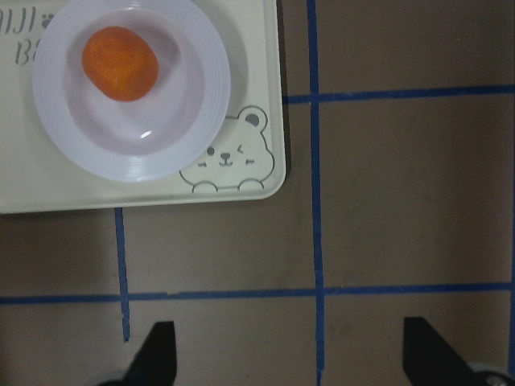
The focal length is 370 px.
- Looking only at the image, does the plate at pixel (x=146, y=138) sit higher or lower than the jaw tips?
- Higher
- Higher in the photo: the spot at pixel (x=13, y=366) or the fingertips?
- The fingertips
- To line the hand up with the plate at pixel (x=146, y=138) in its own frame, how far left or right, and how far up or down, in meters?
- Left: 0.147 meters and up: 0.090 meters
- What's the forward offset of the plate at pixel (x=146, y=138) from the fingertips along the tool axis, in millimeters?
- 297 millimeters
